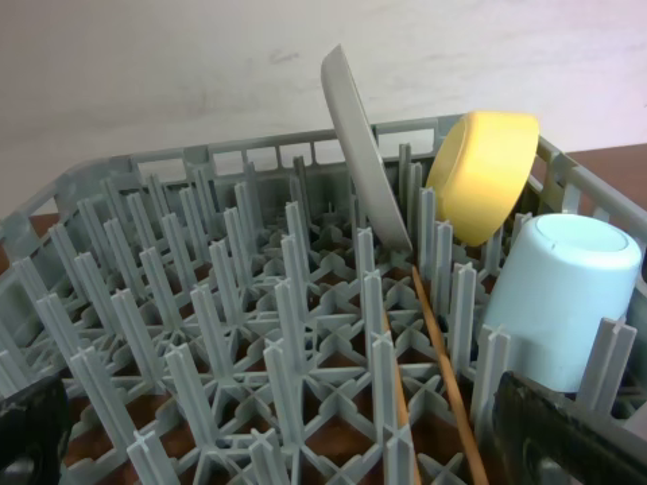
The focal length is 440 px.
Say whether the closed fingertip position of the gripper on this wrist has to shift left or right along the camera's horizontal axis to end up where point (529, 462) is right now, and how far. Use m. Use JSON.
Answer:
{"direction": "right", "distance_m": 0.049}

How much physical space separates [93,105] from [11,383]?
395 mm

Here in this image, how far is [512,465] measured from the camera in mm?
92

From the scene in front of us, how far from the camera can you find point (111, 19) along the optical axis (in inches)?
20.19

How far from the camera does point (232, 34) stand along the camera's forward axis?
1.733 feet

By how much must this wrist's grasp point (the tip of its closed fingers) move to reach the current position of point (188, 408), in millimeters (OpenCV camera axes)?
(-66, 59, 143)

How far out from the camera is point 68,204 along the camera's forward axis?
0.467 meters

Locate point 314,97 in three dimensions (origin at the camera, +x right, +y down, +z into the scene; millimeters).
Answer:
(-12, -189, 571)

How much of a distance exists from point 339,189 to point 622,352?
1.101ft

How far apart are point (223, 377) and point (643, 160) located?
22.37 inches

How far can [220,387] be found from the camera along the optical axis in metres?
0.294

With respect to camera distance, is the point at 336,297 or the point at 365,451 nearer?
the point at 365,451

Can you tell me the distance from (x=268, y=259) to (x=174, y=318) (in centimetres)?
11.7

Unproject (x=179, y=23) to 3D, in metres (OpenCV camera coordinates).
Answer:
(-0.176, -0.268, 0.519)

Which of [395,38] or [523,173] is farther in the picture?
[395,38]

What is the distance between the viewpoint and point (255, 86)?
0.560 m

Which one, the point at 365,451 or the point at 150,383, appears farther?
the point at 150,383

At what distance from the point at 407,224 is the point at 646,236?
0.652 ft

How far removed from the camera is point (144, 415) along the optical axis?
292 millimetres

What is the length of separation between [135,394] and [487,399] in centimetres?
22.9

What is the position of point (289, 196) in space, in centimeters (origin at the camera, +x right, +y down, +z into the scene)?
(-4.1, -5.5, 51.3)

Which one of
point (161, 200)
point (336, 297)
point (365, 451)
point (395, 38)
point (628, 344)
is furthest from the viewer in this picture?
point (395, 38)

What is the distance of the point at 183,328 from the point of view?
0.354 m

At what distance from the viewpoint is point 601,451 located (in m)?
0.068

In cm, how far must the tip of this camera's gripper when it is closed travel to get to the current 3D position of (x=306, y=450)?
17.7

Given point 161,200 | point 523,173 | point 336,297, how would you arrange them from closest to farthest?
point 523,173 → point 336,297 → point 161,200

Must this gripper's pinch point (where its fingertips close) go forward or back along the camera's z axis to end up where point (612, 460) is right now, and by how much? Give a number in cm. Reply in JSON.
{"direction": "back", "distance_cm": 2.9}
